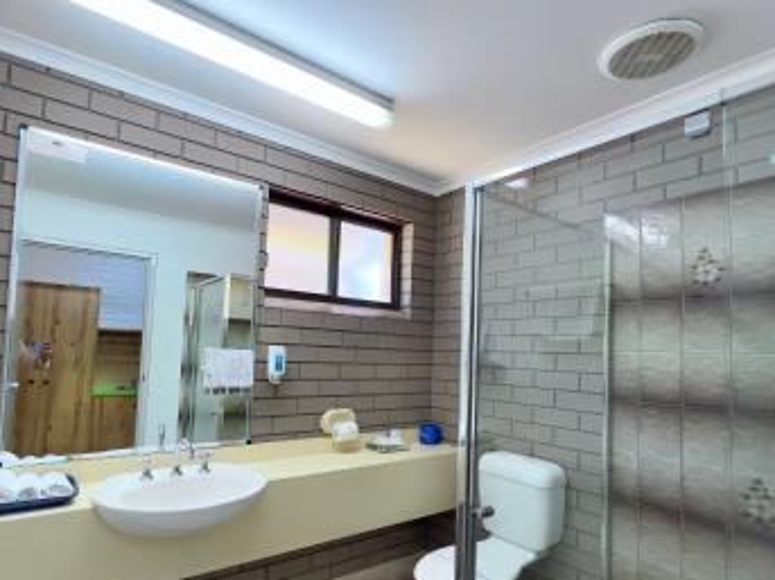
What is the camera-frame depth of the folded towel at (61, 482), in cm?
163.2
